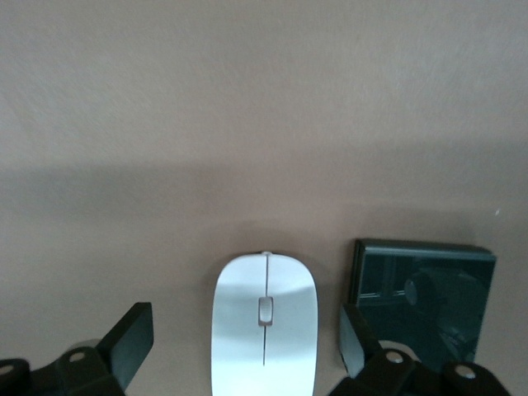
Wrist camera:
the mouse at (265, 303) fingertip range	1.4 centimetres
